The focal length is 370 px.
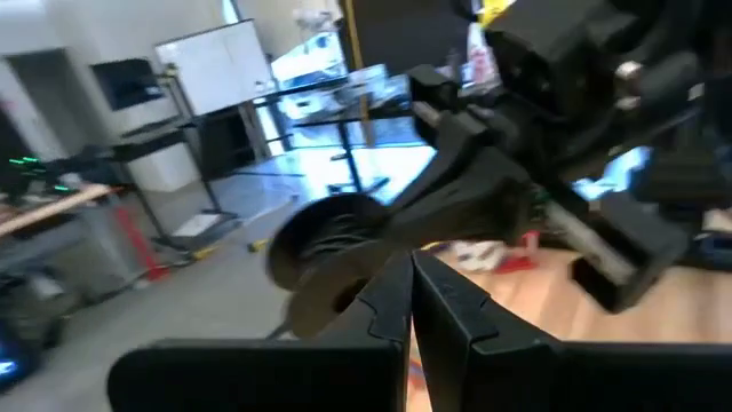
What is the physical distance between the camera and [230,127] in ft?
14.66

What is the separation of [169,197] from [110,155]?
5.245 ft

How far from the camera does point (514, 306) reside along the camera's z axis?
0.50m

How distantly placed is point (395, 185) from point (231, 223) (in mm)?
1478

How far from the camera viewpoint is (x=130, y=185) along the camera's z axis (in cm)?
292.3

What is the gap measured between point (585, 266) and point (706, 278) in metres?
0.42

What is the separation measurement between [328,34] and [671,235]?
13.317ft

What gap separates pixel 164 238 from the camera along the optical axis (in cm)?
304.7

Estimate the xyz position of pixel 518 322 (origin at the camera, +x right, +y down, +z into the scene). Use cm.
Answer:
(2.6, 2.0, 6.4)

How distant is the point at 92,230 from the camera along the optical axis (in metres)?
2.74

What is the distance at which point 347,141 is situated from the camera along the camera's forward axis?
118.93 inches

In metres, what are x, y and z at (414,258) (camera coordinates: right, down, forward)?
(0.012, 0.013, 0.099)

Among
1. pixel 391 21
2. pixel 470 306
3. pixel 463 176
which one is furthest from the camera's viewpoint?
pixel 391 21

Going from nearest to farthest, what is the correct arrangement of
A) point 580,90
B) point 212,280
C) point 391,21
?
point 580,90, point 212,280, point 391,21

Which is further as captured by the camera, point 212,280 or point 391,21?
point 391,21

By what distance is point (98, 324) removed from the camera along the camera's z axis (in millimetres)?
2351

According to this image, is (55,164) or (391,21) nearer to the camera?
(55,164)

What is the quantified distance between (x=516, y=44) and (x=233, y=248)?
9.839ft

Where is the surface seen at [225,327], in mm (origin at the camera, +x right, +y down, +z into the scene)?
(-779, 643, 2000)

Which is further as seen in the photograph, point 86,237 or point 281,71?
point 281,71

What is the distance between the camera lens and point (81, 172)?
2.67 meters

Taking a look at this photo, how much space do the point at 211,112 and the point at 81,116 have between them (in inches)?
47.59

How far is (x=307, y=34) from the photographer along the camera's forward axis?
3.91m
